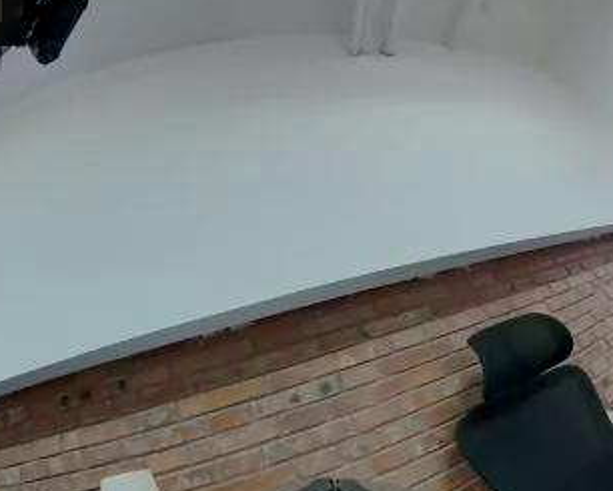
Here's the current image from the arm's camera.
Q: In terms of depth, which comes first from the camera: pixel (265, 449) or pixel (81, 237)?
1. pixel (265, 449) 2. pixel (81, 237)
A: 1. pixel (265, 449)
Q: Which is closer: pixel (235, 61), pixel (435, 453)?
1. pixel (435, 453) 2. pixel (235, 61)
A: 1. pixel (435, 453)
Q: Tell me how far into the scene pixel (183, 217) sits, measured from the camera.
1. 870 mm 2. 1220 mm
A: 1. 870 mm
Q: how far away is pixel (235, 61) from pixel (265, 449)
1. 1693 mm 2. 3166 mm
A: 1. 1693 mm
